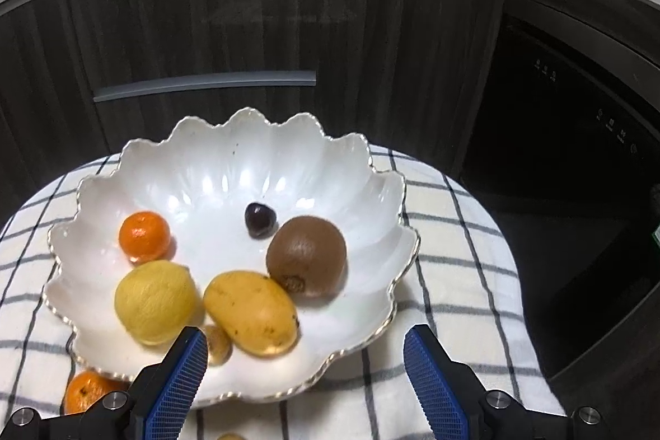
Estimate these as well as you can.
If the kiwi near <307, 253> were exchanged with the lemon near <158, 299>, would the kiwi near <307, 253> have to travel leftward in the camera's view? yes
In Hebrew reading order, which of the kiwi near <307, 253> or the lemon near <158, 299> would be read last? the lemon
